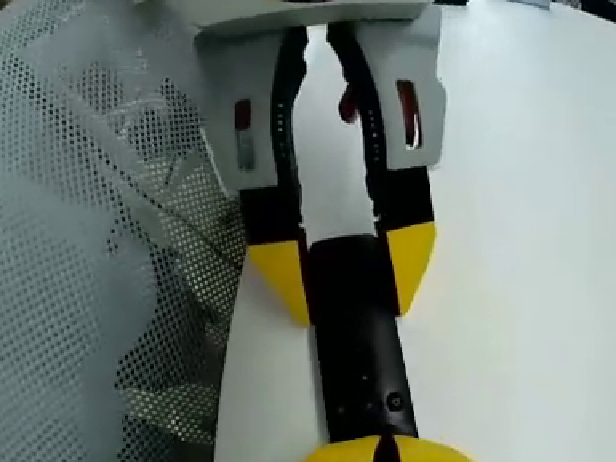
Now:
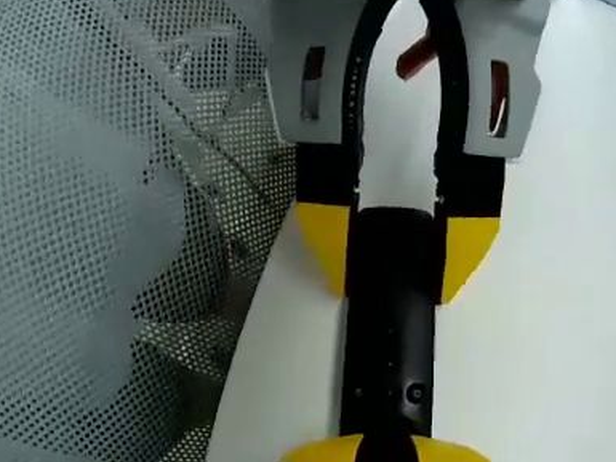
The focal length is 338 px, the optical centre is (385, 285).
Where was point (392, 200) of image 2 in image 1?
[338, 231]
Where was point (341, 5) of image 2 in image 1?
[258, 58]
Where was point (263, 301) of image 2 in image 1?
[236, 344]
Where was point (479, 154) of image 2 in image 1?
[402, 168]
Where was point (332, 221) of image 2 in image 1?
[283, 256]
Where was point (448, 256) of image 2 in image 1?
[396, 268]
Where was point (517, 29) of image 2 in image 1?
[414, 47]
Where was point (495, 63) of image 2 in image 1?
[400, 82]
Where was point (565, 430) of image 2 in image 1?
[548, 409]
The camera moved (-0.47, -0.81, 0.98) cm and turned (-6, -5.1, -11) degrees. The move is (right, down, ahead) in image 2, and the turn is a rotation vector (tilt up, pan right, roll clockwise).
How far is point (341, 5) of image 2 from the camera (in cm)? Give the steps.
Same point in image 1: (258, 58)
Lens distortion: too large to triangulate
Depth by eye ≈ 7.7 cm
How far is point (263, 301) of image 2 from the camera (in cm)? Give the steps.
Same point in image 1: (236, 344)
Lens distortion: too large to triangulate
Depth by eye ≈ 15.8 cm
